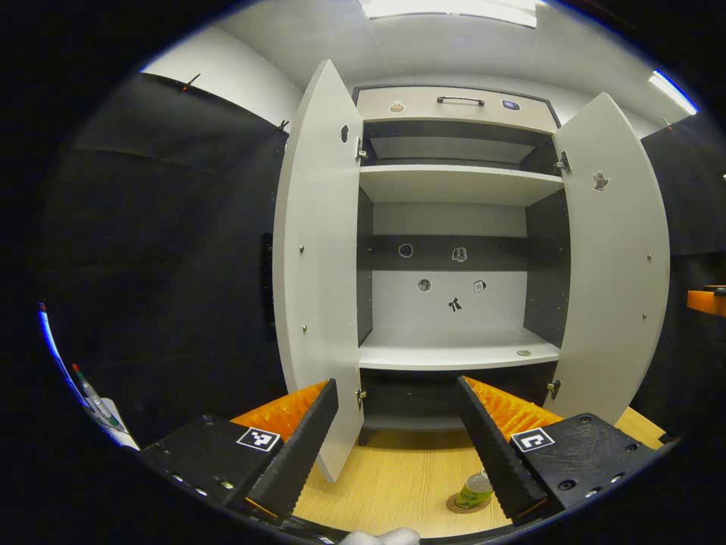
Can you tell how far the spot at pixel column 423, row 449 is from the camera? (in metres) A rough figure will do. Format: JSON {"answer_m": 0.46}
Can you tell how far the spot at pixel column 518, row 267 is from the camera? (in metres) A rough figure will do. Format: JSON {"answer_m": 0.64}
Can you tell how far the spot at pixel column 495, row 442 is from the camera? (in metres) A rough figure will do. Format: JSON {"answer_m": 0.07}
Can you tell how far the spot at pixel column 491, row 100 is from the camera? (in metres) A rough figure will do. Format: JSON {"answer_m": 0.38}
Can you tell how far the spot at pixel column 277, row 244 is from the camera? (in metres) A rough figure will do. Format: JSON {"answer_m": 0.23}
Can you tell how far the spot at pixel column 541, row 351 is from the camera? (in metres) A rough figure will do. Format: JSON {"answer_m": 0.41}
